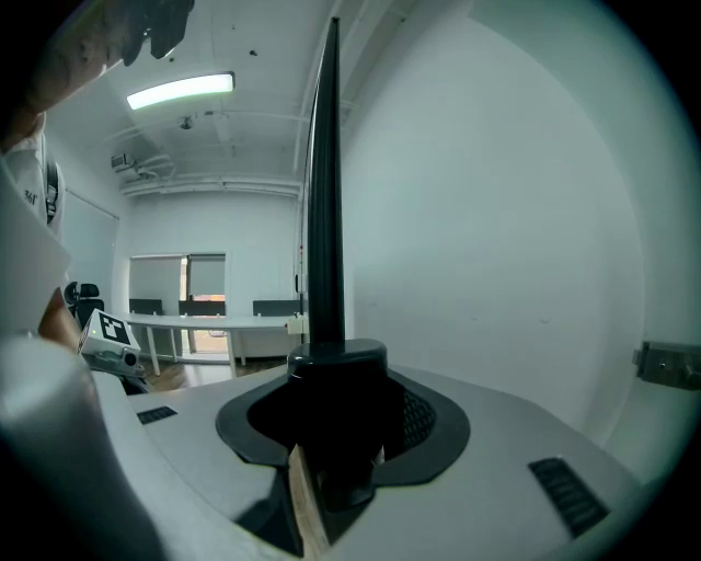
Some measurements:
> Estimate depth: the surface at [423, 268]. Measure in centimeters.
61.0 centimeters
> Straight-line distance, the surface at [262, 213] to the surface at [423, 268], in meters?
2.505 meters
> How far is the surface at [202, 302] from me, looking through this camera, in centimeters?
189.1 centimeters
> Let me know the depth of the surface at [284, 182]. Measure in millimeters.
2038 millimeters
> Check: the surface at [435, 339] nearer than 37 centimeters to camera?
no
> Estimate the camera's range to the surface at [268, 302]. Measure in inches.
86.4 inches
